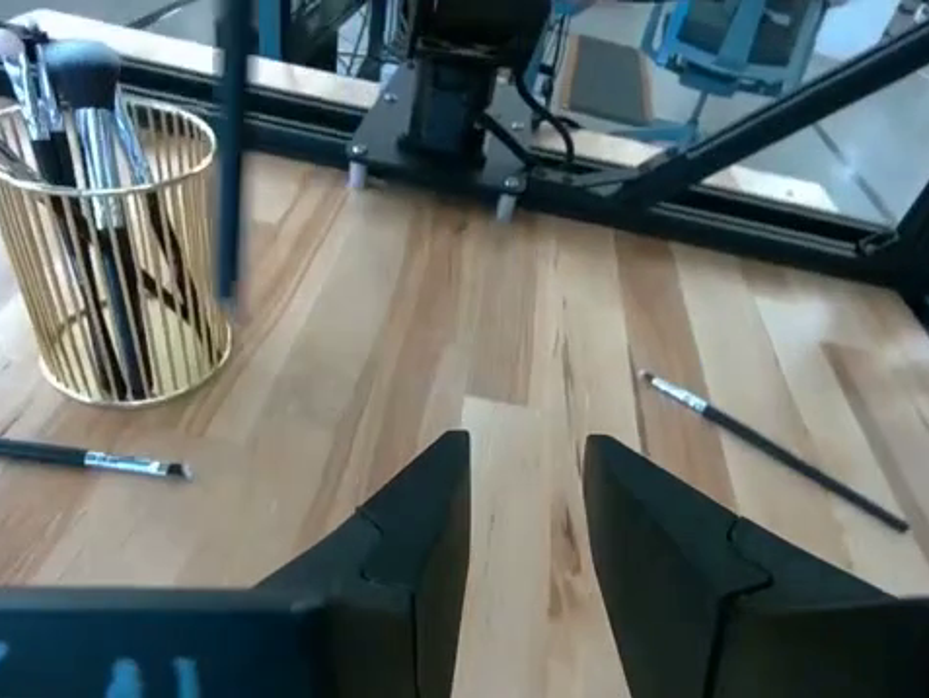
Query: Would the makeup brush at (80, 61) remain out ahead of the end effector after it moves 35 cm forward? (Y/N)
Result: N
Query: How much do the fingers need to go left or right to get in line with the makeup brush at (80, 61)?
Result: Left 157 mm
